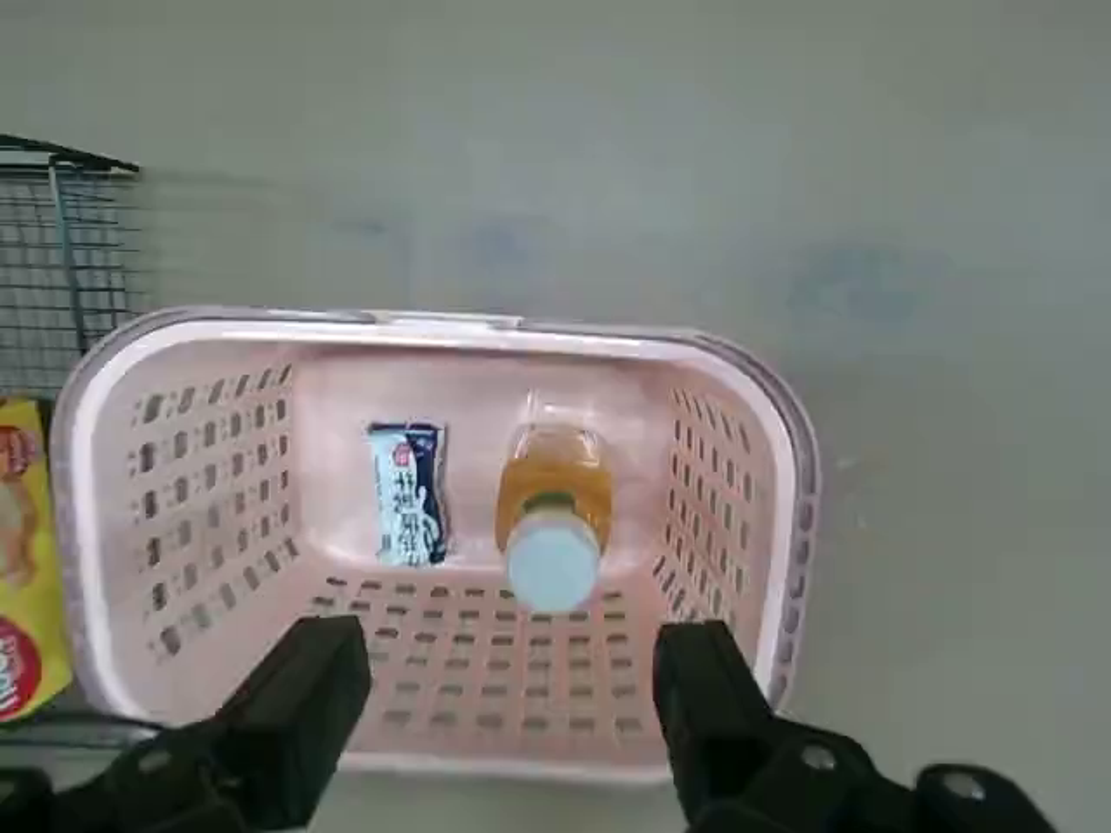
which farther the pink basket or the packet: the packet
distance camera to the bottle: 28.8 centimeters
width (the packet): 4.0 centimeters
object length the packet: 8.9 centimeters
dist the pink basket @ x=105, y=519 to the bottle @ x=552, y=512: 18.1 centimeters
